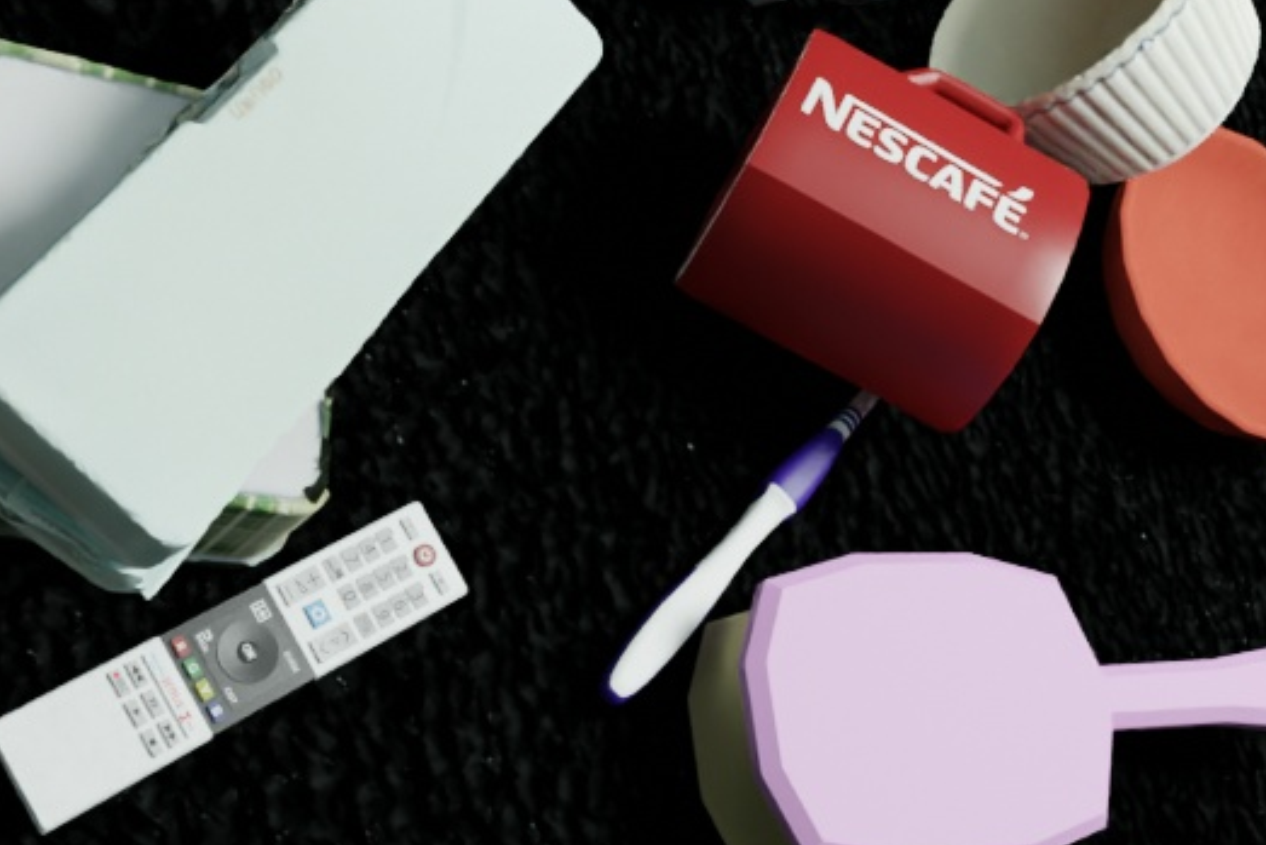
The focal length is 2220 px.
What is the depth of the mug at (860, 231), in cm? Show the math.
Edge pixels: (745, 153), (1047, 315)
Actual size ≈ 10.6 cm
Size in the image = √((1047 - 745)² + (315 - 153)²) = 343 px
Distance = focal length · actual size / size in the image = 2220 · 10.6 / 343 = 68.6 cm
